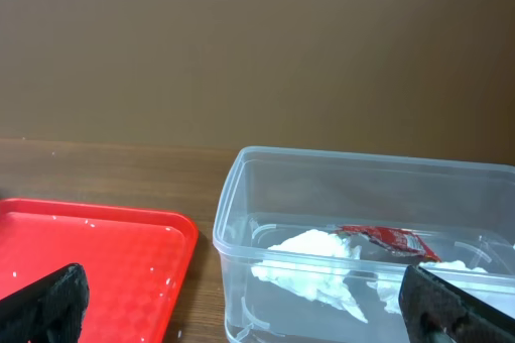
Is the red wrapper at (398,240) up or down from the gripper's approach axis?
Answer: Shift down.
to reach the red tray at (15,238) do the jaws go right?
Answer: no
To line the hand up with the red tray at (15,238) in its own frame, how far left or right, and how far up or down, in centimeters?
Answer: You'd move 27.1 cm to the left and 17.1 cm down.
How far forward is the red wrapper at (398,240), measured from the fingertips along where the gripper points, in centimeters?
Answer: Approximately 20.8 cm.
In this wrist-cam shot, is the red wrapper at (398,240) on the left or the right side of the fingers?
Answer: It's right for the red wrapper at (398,240).
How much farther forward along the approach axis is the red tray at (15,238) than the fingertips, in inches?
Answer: About 9.3 in, forward only.
